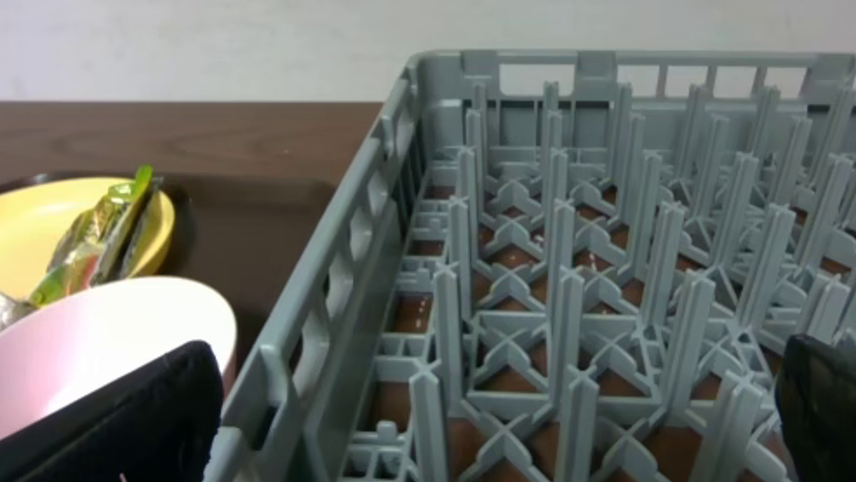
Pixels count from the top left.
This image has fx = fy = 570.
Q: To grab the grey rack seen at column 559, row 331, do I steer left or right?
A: Right.
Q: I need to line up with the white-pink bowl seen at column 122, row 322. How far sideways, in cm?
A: Left by 19.1 cm.
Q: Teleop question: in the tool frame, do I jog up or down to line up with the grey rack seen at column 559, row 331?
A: Down.
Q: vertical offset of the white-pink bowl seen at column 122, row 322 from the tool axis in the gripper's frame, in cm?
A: Down by 11.7 cm.
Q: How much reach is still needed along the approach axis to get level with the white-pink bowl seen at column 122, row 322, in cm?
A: Around 16.2 cm.
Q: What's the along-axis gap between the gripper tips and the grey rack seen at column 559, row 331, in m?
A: Around 0.126 m.
